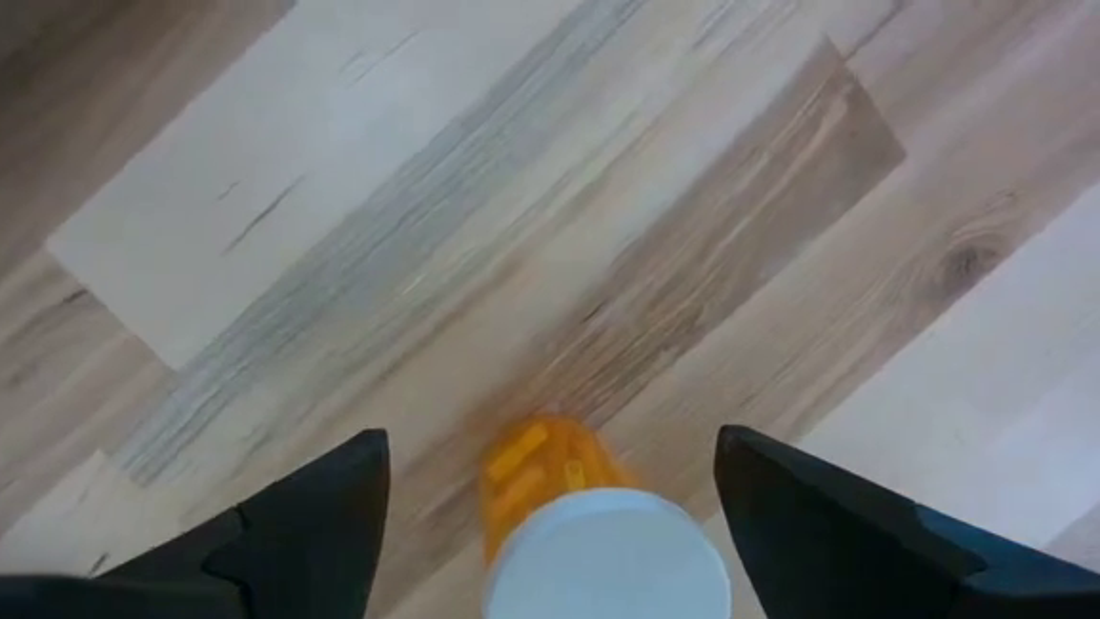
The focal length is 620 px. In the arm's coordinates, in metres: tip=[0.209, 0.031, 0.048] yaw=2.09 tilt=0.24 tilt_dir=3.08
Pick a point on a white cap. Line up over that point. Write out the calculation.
White cap: at (607, 608)
Spot straight below the gripper: (506, 388)
Offset right in the image ~ 0.008 m
Offset up in the image ~ -0.025 m
Image right, in the arm's axes = (cos(yaw), sin(yaw)) = (cos(2.09), sin(2.09)) = (-0.496, 0.868)
Image up, in the arm's axes = (-sin(yaw), cos(yaw)) = (-0.868, -0.496)
Move = offset right * image right + offset up * image up = 0.008 * (-0.496, 0.868) + (-0.025) * (-0.868, -0.496) = (0.018, 0.019) m
Target = tip + move = (0.209, 0.031) + (0.018, 0.019) = (0.227, 0.050) m
Length of the move = sqrt(0.018**2 + 0.019**2) = 0.026 m
Lined up to begin with (within 0.02 m)? 0.026 >= 0.02, so no
